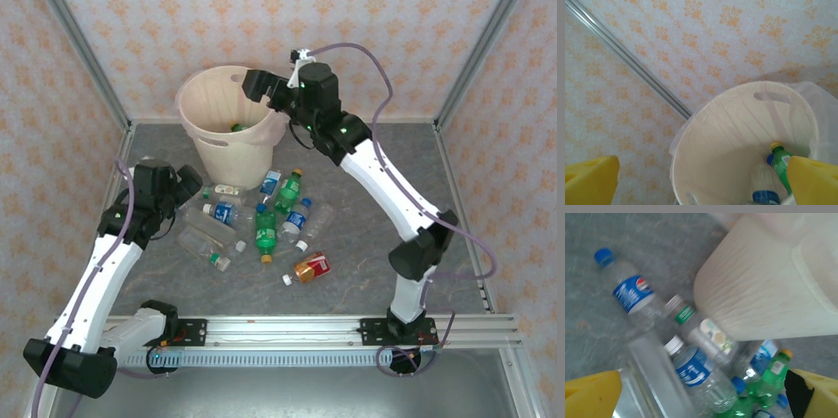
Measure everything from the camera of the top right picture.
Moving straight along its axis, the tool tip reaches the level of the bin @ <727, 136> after 28 cm.
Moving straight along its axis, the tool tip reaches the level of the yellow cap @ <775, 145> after 28 cm.
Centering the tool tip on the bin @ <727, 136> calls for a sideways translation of 6 cm right.
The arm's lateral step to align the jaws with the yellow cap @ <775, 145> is 20 cm right.
